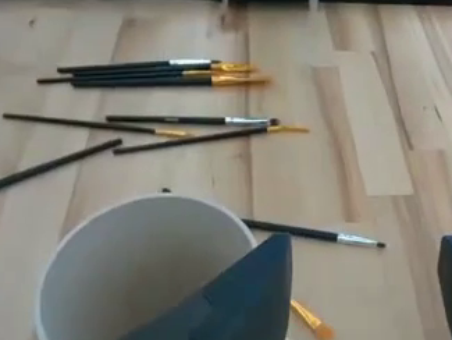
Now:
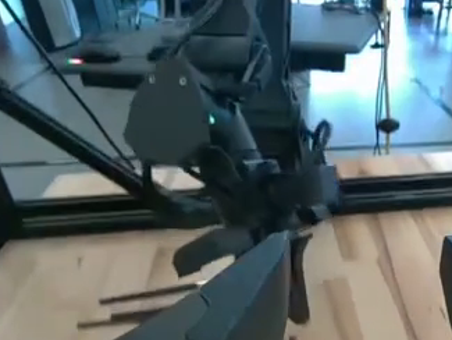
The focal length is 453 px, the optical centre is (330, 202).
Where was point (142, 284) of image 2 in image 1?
[108, 57]
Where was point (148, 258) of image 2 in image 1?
[113, 29]
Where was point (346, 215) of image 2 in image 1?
[343, 2]
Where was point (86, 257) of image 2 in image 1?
[40, 19]
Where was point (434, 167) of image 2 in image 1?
out of view
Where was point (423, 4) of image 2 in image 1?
out of view
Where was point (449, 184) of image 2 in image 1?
out of view
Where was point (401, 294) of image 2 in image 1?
[395, 90]
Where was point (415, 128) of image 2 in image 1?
out of view
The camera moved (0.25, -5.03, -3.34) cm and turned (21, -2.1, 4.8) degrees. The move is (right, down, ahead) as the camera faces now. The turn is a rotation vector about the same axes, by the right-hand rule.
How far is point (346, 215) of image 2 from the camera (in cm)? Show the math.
Same point in image 1: (343, 2)
Lens distortion: small
Without the rotation = (343, 2) rotated by (-21, 2.1, -4.8) degrees = (349, 178)
Shift in y = 178 - 215 = -37 px
Pixels from centre = 178 - 202 = -24 px
Depth = (focal length × move down - pixels from centre × move ahead) / shift = (453 × (-5.03) - (-24) × (-3.34)) / (-37) = (-2278.59 - 80.16) / (-37) = -2358.75 / (-37) = 63.8 cm
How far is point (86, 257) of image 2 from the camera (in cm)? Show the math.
Same point in image 1: (40, 19)
Lens distortion: small
Without the rotation = (40, 19) rotated by (-21, 2.1, -4.8) degrees = (74, 217)
Shift in y = 217 - 257 = -40 px
Pixels from centre = 217 - 202 = 15 px
Depth = (focal length × move down - pixels from centre × move ahead) / shift = (453 × (-5.03) - 15 × (-3.34)) / (-40) = (-2278.59 - (-50.1)) / (-40) = -2228.49 / (-40) = 55.7 cm
